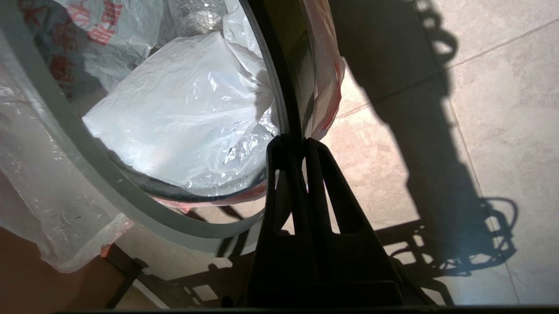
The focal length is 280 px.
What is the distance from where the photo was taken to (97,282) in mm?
741

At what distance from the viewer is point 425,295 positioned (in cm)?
65.6

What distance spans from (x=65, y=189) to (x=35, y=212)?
0.248ft

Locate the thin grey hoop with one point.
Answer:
[202,227]

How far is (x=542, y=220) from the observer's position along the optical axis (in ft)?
1.643

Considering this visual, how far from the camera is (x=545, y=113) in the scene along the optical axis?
0.412 metres

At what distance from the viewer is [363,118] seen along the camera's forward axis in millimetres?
478

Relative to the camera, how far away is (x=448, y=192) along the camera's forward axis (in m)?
0.514

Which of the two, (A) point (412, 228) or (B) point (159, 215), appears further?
(A) point (412, 228)

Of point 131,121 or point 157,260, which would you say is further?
point 157,260

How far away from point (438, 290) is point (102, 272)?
0.861 metres

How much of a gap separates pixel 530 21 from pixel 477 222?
1.152ft

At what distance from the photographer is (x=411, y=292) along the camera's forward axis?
2.058 feet

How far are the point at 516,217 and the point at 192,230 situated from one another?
58.2cm

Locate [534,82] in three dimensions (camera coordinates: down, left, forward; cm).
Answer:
(-10.7, -36.1, 39.5)

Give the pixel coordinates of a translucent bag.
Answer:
(183, 117)

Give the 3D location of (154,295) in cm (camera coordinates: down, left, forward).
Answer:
(45.9, 41.6, 93.5)

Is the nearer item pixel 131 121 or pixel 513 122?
pixel 131 121

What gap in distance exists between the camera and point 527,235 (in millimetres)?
522
